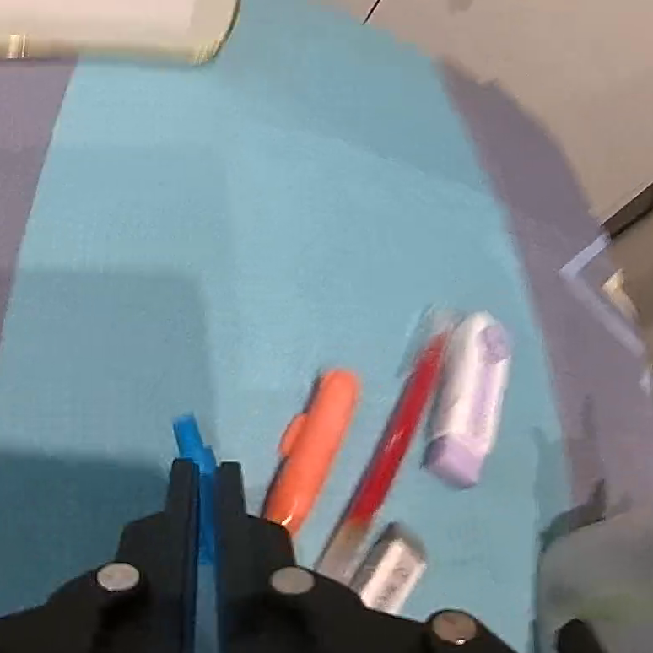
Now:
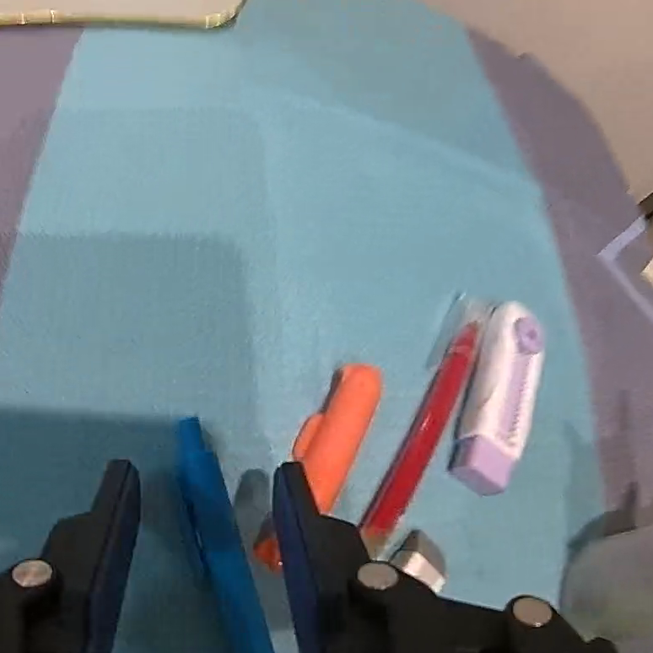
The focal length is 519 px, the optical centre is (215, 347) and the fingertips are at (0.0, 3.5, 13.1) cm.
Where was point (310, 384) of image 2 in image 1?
[294, 388]
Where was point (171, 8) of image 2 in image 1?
[160, 43]
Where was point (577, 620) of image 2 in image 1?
[551, 607]
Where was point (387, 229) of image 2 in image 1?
[361, 248]
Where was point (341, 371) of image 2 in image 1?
[321, 376]
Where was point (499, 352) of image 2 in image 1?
[467, 359]
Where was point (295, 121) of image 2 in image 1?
[275, 150]
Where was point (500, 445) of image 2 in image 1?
[470, 445]
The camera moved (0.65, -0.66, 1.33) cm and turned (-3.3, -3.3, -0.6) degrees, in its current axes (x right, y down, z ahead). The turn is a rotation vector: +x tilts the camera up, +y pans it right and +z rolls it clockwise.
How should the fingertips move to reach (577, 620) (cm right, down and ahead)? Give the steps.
In image 1: (551, 607)
Lens distortion: too large to triangulate
Estimated depth ≈ 14.9 cm
Right of the camera ≈ 14.6 cm
Down from the camera ≈ 11.0 cm
Offset = (right, down, depth) − fingertips = (14.6, 11.0, 14.9) − (0.0, 3.5, 13.1) = (14.6, 7.5, 1.8) cm
Is that point where the fingertips would close? no
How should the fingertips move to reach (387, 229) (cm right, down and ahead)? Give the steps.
In image 1: (361, 248)
Lens distortion: too large to triangulate
Estimated depth ≈ 19.2 cm
Right of the camera ≈ 6.8 cm
Down from the camera ≈ -4.6 cm
Offset = (right, down, depth) − fingertips = (6.8, -4.6, 19.2) − (0.0, 3.5, 13.1) = (6.8, -8.1, 6.1) cm
Is that point where the fingertips would close? no
